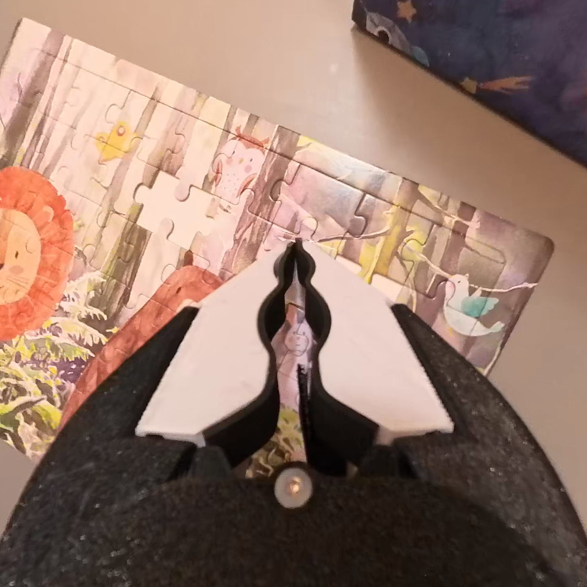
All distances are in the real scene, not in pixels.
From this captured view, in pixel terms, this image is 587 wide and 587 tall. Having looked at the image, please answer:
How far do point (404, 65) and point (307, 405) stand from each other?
0.540 feet

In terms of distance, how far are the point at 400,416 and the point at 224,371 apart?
0.04 metres

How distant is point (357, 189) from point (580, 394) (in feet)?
0.42

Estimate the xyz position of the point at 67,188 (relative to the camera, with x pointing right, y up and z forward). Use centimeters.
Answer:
(-12.3, 5.8, 18.0)

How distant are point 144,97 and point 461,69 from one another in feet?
0.51

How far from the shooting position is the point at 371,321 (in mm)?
90

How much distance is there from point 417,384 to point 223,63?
0.575 ft

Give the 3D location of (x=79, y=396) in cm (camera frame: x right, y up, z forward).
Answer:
(-11.4, -5.4, 18.2)

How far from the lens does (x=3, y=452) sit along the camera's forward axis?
0.19m

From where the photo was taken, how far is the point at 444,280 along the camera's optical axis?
0.15m

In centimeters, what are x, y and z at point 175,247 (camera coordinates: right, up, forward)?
(-6.0, 2.4, 17.0)

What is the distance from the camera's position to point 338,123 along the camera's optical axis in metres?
0.15

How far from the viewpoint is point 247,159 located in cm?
16.2

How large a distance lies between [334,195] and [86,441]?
131mm

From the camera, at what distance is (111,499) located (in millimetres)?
56

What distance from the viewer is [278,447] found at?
16.2 cm

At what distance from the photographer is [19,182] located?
0.610 feet

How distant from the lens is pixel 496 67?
124 millimetres
